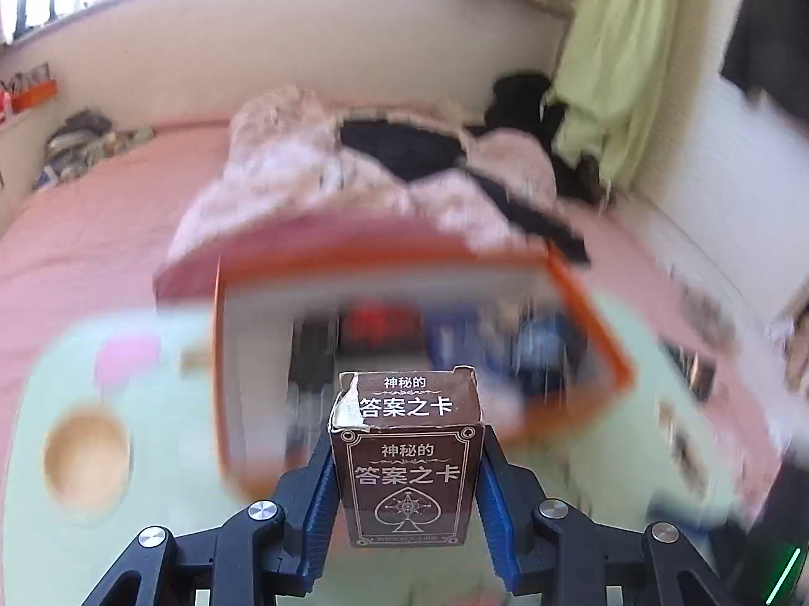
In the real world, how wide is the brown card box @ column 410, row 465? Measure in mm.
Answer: My estimate is 38 mm.
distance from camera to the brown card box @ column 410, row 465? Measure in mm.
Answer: Estimated at 96 mm.
